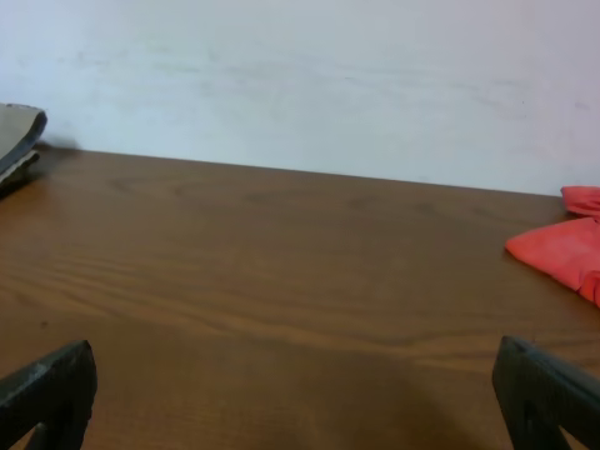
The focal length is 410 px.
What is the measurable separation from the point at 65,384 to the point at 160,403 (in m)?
0.213

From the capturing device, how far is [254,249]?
0.433m

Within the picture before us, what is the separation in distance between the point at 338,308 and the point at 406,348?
68 mm

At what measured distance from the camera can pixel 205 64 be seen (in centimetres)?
54.9

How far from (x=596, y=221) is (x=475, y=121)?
0.183 meters

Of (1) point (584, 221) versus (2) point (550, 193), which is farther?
(2) point (550, 193)

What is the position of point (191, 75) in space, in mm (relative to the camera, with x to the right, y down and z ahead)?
(-151, -208, 559)

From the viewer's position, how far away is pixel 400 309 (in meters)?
0.365

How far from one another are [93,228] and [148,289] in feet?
0.451

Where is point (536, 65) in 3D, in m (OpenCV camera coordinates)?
(0.280, -0.188, 0.480)

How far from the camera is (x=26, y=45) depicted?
0.576 meters

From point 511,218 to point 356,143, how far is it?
8.79 inches

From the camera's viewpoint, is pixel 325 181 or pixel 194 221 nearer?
pixel 194 221

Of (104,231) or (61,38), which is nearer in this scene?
(104,231)

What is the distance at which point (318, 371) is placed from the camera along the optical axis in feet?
0.990

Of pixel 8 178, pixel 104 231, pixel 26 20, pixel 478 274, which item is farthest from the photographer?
pixel 26 20

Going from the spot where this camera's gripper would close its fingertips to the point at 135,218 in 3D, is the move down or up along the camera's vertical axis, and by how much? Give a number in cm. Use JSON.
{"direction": "up", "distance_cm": 4.3}

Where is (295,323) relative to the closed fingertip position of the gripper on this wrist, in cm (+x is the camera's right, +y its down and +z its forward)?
(-0.2, 4.9, 24.9)

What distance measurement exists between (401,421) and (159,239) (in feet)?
0.989

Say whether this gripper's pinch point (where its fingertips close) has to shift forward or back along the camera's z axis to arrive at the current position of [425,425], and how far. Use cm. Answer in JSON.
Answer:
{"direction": "forward", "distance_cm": 17.4}

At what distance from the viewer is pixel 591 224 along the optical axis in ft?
1.529

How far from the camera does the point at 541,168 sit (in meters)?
0.540

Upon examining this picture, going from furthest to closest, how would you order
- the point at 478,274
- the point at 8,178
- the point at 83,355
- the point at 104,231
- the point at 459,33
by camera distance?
the point at 8,178
the point at 459,33
the point at 104,231
the point at 478,274
the point at 83,355

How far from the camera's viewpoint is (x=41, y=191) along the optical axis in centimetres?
52.1

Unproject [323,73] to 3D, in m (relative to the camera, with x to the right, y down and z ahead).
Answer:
(0.030, -0.198, 0.528)

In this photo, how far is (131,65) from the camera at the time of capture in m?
0.566

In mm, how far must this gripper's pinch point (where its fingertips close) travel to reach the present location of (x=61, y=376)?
48
